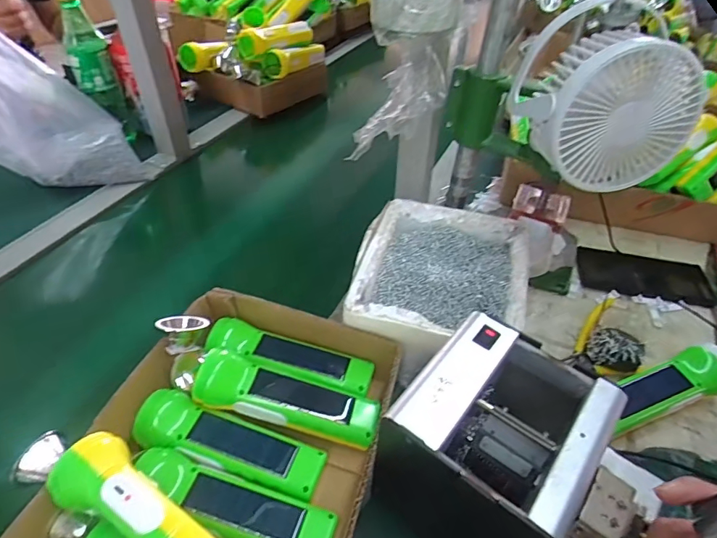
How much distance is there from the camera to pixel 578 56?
401 mm

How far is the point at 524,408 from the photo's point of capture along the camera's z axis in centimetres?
38.7

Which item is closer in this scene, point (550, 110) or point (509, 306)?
point (550, 110)

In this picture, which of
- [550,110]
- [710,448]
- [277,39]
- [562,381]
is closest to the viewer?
[562,381]

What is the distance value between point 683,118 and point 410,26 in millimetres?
247

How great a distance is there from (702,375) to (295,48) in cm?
86.0

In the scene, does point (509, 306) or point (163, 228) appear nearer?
point (509, 306)

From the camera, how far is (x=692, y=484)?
241 mm

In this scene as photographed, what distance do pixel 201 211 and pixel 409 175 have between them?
19.57 inches

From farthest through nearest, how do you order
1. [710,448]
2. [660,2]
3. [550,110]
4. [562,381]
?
[660,2] > [710,448] > [550,110] > [562,381]

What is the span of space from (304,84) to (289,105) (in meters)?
0.054

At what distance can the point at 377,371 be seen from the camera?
1.509 ft

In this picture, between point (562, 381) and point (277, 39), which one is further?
point (277, 39)

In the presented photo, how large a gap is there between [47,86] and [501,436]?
773mm

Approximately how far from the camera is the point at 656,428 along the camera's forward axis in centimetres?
44.4

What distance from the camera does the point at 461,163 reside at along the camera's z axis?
57.3cm

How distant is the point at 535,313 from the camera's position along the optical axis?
553 millimetres

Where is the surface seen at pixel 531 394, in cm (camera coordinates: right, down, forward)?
(14.5, 10.5, 38.3)

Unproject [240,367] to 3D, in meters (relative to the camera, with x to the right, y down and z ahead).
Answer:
(-0.105, 0.087, 0.410)

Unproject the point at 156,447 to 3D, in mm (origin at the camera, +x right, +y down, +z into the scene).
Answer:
(-167, 148, 382)

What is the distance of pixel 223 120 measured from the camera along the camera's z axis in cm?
89.4

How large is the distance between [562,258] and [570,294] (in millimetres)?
47

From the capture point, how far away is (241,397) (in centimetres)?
39.8
